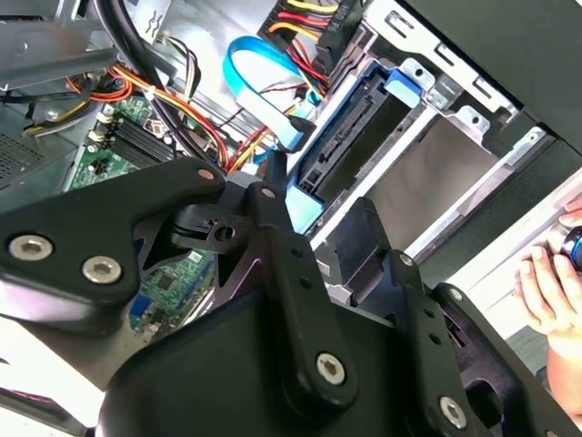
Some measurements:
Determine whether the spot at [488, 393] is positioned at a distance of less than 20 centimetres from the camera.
Yes
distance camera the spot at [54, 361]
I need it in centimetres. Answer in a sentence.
Along the camera's viewing axis, the spot at [54, 361] is 6.0 centimetres out.
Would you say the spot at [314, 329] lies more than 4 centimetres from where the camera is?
Yes
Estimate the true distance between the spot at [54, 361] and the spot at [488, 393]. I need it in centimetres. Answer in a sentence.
The Euclidean distance from the spot at [54, 361] to the spot at [488, 393] measures 10.3 centimetres.
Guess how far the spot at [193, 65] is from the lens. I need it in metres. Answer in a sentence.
In camera coordinates, the spot at [193, 65] has a depth of 0.261 metres.
